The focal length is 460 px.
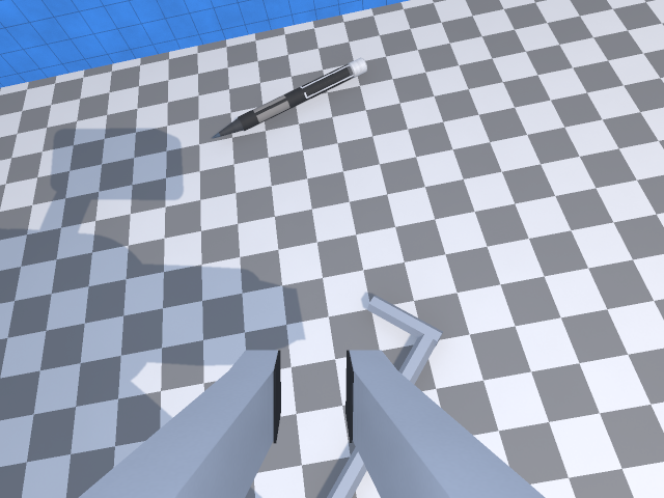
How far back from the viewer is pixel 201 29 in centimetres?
58.8

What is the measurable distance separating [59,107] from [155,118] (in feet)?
0.234

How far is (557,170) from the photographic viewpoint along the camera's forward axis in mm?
235

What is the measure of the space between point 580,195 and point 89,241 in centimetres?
25.6

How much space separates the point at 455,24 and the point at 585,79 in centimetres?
8.6

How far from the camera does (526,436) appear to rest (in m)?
0.182

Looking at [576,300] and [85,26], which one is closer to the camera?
[576,300]

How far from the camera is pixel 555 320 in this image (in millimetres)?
201

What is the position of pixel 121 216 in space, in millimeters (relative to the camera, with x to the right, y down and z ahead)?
(-116, -18, 256)

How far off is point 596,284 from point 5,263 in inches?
11.76

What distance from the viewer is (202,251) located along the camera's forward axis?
0.239 metres

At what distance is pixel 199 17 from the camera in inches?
22.56

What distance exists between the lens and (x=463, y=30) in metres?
0.289

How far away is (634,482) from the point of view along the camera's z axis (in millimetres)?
170

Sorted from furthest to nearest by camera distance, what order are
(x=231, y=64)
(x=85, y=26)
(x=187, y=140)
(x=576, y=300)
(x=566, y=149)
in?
(x=85, y=26), (x=231, y=64), (x=187, y=140), (x=566, y=149), (x=576, y=300)

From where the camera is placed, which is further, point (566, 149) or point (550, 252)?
point (566, 149)

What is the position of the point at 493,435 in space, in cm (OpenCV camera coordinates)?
(6.4, 7.4, 18.3)
